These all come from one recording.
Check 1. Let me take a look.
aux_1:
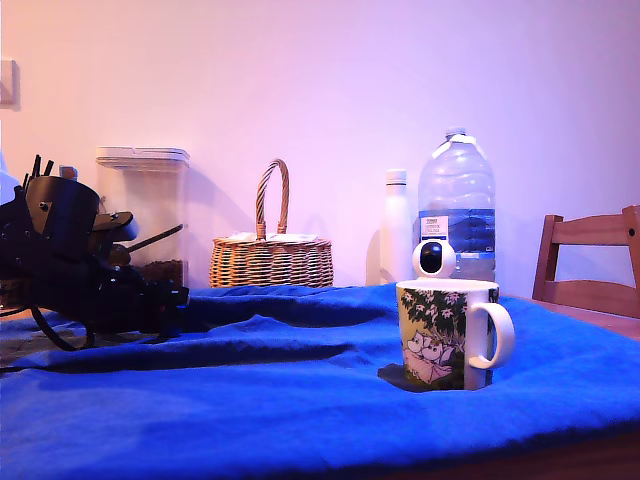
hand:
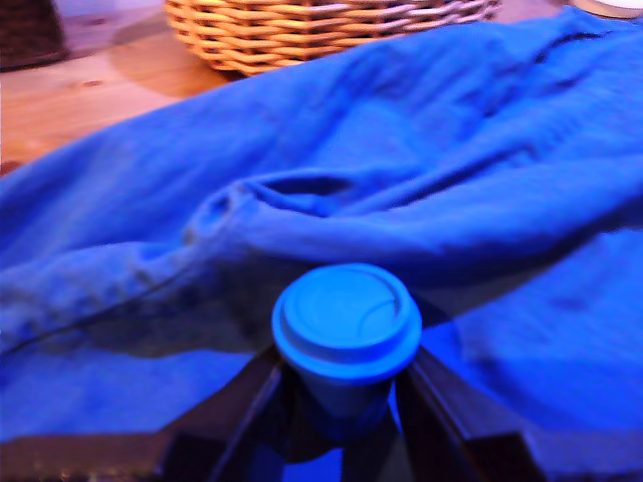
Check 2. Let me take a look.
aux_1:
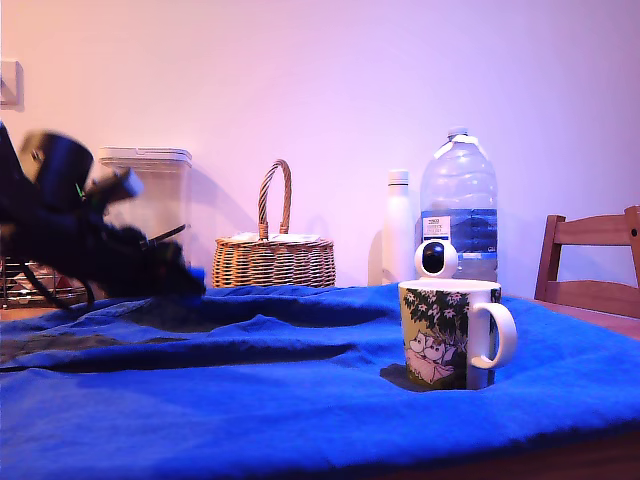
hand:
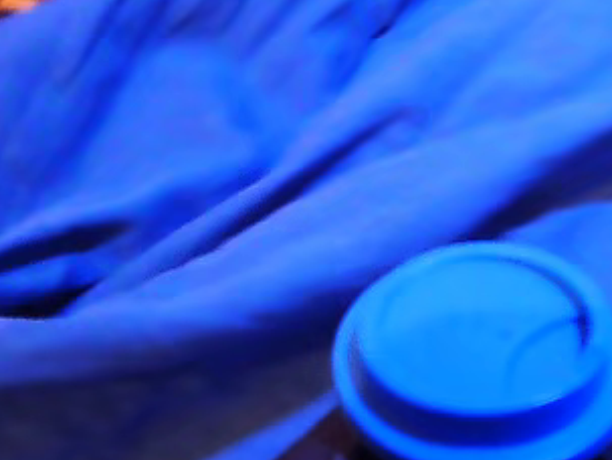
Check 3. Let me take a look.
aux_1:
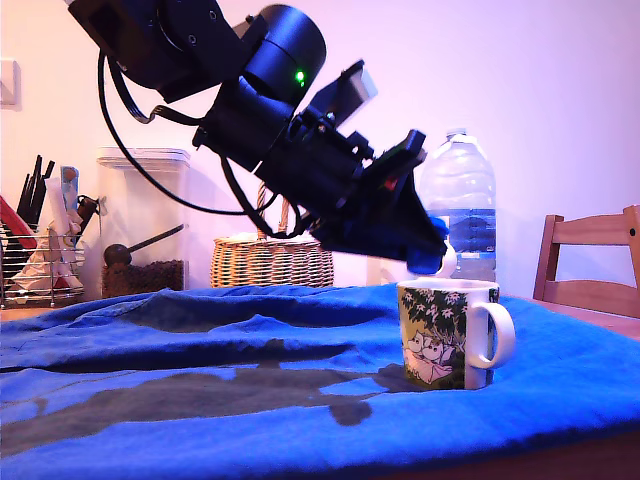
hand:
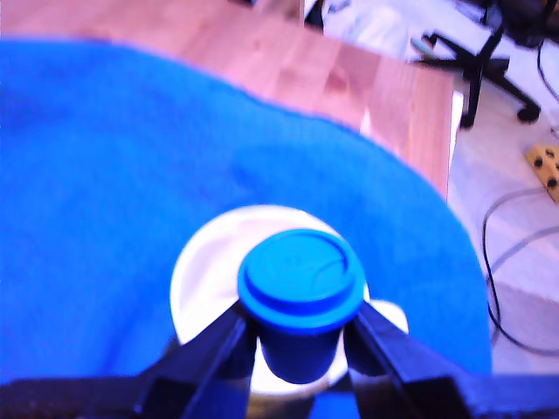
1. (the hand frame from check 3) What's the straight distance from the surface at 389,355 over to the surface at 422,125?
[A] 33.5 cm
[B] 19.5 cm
A
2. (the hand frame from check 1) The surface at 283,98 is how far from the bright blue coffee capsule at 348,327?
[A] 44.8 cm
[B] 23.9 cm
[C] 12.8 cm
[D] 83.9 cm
C
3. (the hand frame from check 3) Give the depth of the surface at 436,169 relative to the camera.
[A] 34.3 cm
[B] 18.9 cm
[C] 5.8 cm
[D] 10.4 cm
A
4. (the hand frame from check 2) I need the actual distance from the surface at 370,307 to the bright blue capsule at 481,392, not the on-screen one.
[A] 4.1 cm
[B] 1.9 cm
B
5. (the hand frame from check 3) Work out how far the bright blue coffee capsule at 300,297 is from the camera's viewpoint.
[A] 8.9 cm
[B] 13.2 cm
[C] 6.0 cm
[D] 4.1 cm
A
